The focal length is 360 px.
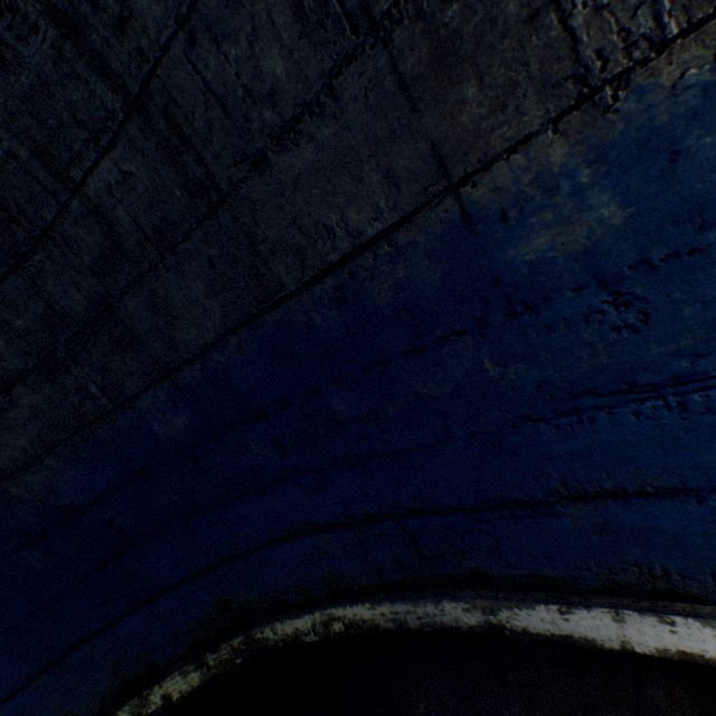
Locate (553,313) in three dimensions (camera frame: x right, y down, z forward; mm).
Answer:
(464, -105, 851)

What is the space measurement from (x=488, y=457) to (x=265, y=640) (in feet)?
5.95

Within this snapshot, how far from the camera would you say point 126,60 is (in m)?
0.95

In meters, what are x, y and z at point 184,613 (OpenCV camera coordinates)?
(-1.01, 1.48, 2.07)

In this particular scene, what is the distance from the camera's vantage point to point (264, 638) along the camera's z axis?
203cm

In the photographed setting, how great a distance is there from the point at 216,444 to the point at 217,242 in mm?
920

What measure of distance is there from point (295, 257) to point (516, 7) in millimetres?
713

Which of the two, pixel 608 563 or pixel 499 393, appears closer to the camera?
pixel 499 393

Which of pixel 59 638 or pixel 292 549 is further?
pixel 59 638

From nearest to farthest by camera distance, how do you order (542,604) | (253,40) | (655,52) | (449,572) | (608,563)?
(655,52) → (253,40) → (608,563) → (542,604) → (449,572)

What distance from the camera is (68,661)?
6.64ft

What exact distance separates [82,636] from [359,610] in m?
1.61

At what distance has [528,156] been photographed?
720mm

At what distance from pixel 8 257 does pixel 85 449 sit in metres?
0.91

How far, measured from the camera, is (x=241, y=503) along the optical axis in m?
1.74

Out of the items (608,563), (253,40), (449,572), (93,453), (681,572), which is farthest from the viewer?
(93,453)

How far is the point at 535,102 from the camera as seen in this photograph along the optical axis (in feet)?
2.21

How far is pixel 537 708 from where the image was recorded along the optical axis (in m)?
1.22

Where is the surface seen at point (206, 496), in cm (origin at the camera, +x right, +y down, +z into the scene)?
(-75, 68, 177)

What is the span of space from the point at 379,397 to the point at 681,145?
912 millimetres

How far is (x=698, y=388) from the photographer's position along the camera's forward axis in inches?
31.4

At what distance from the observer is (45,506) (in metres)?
1.85

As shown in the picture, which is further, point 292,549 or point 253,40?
point 292,549
